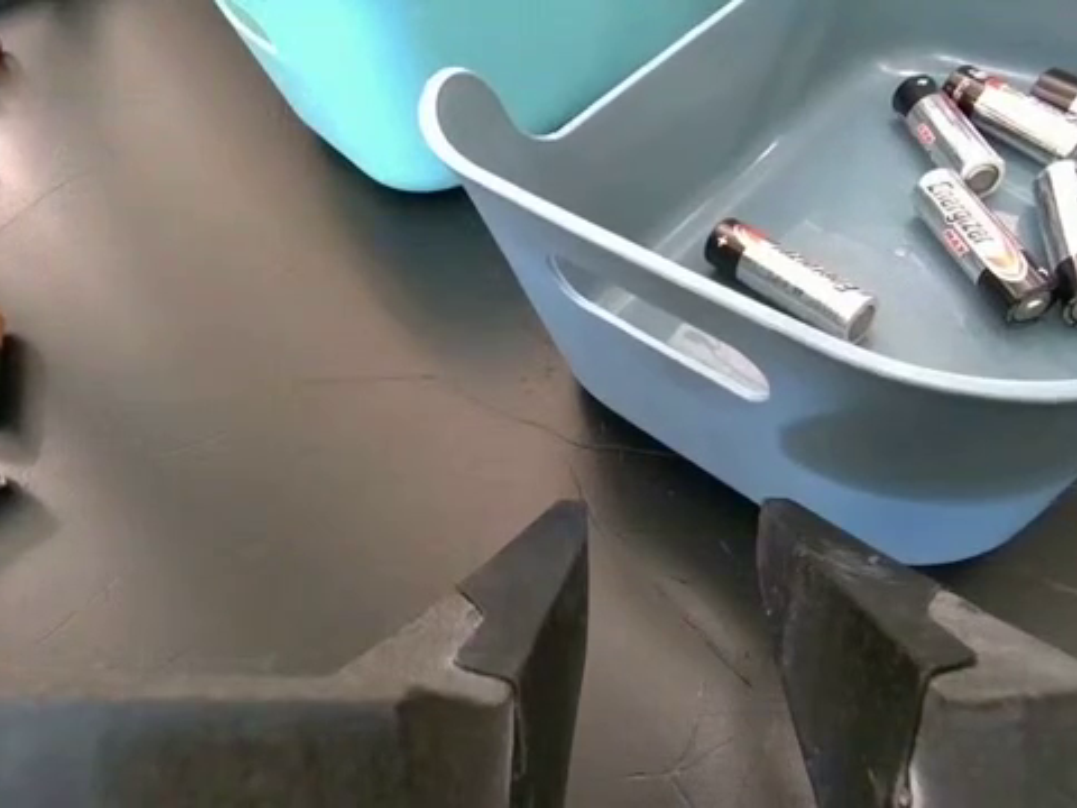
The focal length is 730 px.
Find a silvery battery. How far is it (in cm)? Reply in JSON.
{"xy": [965, 225], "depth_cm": 19.0}
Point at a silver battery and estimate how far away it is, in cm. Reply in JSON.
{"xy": [1035, 126], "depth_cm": 20.7}
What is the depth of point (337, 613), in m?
0.17
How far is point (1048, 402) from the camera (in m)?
0.08
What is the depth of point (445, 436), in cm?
19.5
